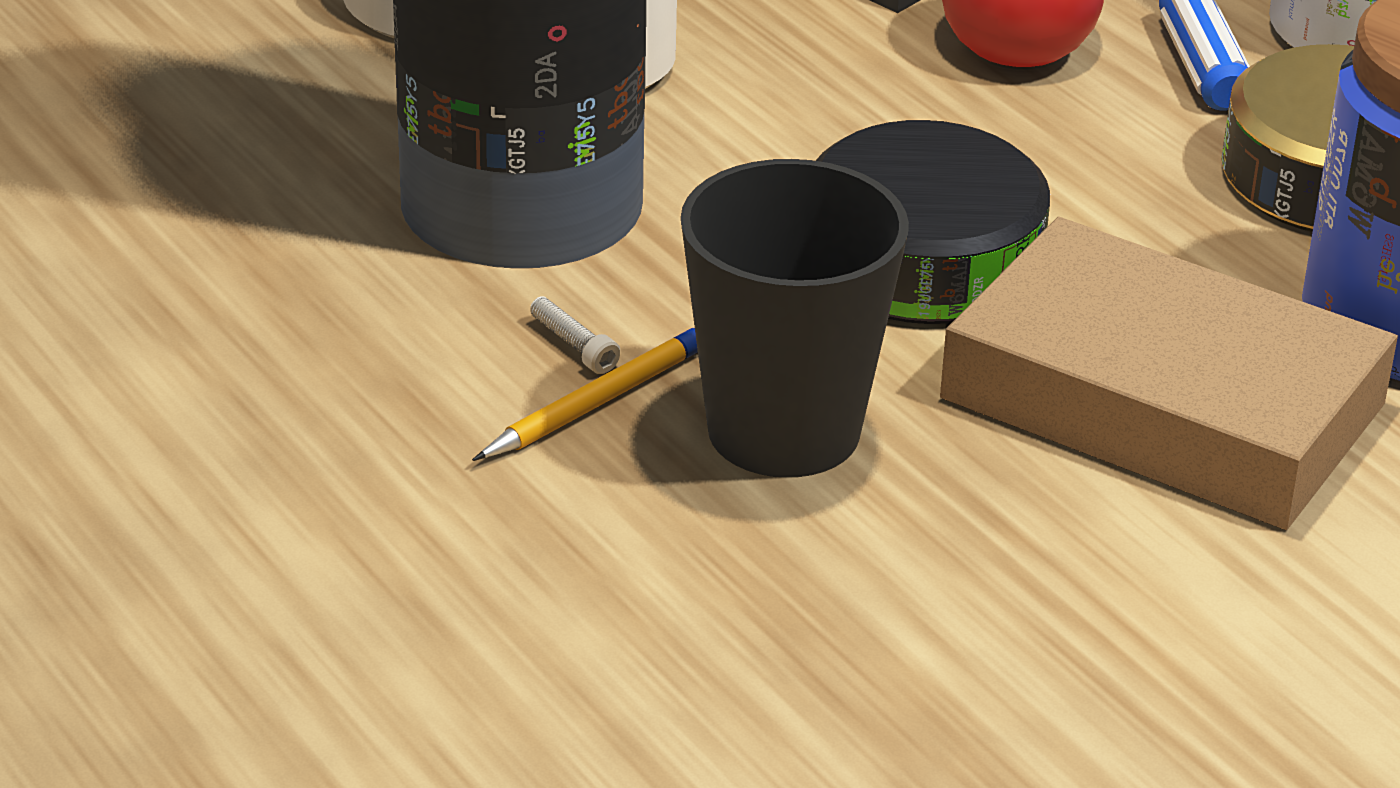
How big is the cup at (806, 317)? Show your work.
Actual size ≈ 10.2 cm
Edge pixels: (786, 159), (826, 470)
Apparent size = √((826 - 786)² + (470 - 159)²) = 314 px
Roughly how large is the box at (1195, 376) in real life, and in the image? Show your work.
Actual size ≈ 13.2 cm
Edge pixels: (980, 295), (1357, 438)
Apparent size = √((1357 - 980)² + (438 - 295)²) = 403 px
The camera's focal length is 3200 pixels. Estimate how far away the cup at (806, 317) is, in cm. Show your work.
Depth = focal length · actual size / apparent size = 3200 · 10.2 / 314 = 103.9 cm
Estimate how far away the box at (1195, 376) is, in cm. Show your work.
Depth = focal length · actual size / apparent size = 3200 · 13.2 / 403 = 104.8 cm
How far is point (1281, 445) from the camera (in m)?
1.01
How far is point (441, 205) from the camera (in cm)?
112.4
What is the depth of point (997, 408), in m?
1.06
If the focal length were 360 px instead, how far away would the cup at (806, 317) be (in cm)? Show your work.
Depth = focal length · actual size / apparent size = 360 · 10.2 / 314 = 11.7 cm
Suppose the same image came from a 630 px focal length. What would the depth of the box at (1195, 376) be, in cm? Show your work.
Depth = focal length · actual size / apparent size = 630 · 13.2 / 403 = 20.6 cm
